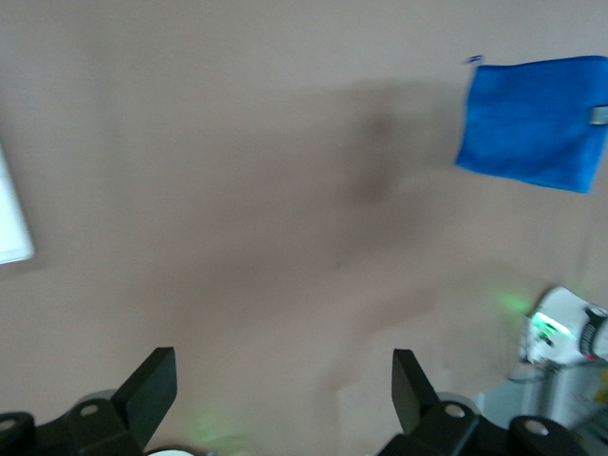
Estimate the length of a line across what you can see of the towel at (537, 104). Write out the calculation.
Actual size ≈ 15.0 cm
Edges: (524, 181), (546, 61)
Apparent size = √((546 − 524)² + (181 − 61)²) = 122 px
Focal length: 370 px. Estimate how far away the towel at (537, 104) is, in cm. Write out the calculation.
Distance = focal length × actual size / apparent size = 370 × 15.0 / 122 = 45.5 cm
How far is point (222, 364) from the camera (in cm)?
63.3
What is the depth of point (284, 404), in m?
0.715
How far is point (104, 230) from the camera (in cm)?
49.8
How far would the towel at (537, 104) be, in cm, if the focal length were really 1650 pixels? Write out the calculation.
Distance = focal length × actual size / apparent size = 1650 × 15.0 / 122 = 202.9 cm
